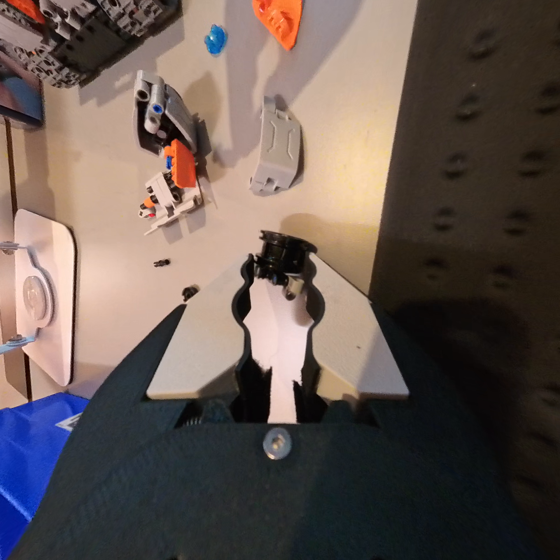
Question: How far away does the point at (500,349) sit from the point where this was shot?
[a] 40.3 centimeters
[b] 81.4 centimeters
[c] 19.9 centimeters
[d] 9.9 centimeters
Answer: [d]

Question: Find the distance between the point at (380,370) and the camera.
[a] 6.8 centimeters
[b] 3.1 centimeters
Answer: [a]

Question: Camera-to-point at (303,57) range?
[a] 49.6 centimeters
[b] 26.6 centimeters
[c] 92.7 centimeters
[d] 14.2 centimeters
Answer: [d]

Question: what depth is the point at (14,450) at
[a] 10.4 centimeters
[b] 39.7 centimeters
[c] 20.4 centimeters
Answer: [c]

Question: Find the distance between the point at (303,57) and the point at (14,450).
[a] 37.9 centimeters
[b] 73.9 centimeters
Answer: [a]

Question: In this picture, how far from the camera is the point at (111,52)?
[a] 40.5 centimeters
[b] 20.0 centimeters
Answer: [b]

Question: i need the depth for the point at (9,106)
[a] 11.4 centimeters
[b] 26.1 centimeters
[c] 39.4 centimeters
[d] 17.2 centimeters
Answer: [b]

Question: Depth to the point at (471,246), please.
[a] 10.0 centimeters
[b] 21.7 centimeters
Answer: [a]

